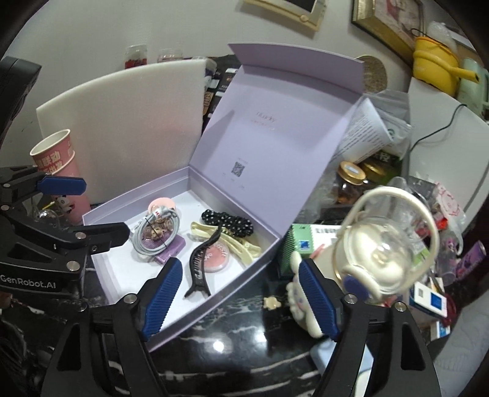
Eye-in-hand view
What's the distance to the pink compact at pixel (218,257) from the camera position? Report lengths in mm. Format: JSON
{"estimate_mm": 264}

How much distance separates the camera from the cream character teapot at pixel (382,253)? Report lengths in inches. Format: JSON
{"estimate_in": 4.6}

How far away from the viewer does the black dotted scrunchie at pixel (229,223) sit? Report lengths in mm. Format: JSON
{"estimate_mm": 281}

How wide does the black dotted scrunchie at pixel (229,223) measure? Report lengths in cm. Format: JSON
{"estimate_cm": 2.9}

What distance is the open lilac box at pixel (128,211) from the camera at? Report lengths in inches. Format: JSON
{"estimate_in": 11.6}

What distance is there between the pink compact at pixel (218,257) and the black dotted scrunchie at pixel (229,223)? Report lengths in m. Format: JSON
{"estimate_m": 0.053}

